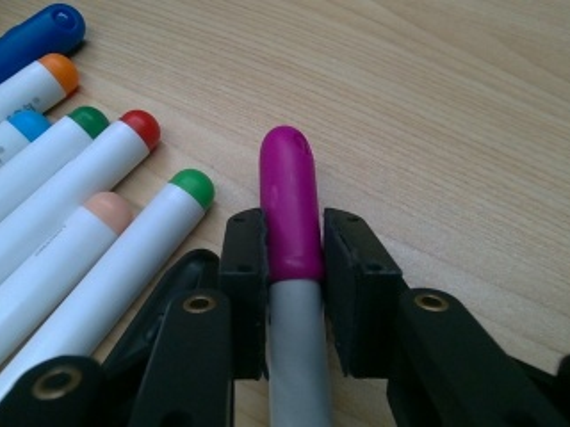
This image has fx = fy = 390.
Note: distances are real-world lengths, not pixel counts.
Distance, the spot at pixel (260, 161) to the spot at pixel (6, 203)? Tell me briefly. 7.9 cm or so.
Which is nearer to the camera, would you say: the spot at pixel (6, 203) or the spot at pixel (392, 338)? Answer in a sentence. The closer one is the spot at pixel (392, 338).
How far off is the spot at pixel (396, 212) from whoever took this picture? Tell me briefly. Roughly 13.1 cm from the viewpoint.
